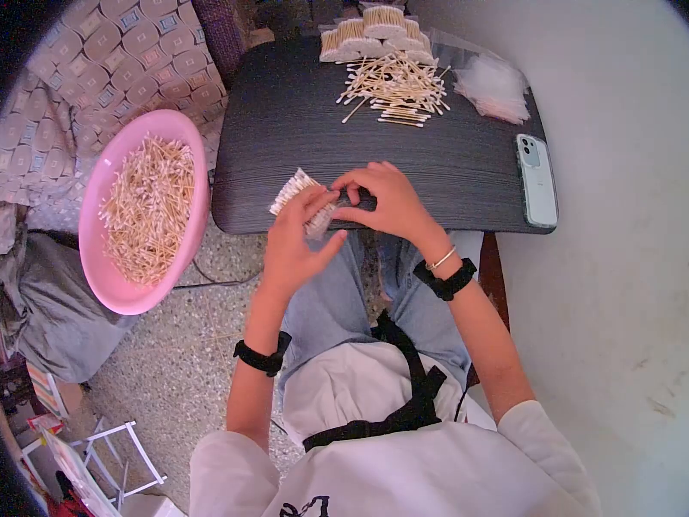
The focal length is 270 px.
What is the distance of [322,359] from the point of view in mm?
404

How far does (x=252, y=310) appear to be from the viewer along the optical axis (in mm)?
308

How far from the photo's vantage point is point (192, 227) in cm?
32.0

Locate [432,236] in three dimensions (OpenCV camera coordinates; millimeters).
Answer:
(108, -28, 315)

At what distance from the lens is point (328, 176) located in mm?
351

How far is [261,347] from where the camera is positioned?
312 mm

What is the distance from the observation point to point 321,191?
0.325 m

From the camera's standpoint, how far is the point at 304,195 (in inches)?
11.99

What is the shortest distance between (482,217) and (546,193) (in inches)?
5.90

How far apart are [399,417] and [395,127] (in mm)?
425

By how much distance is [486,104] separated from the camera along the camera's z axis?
351 mm

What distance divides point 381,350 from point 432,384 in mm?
100

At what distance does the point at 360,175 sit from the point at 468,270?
0.600ft

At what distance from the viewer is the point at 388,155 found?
35.6 centimetres

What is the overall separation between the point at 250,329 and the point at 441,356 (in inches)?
11.97

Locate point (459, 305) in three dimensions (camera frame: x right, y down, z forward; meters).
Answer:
(0.147, 0.059, 0.311)

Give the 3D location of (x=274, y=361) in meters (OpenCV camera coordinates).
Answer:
(-0.097, 0.136, 0.327)
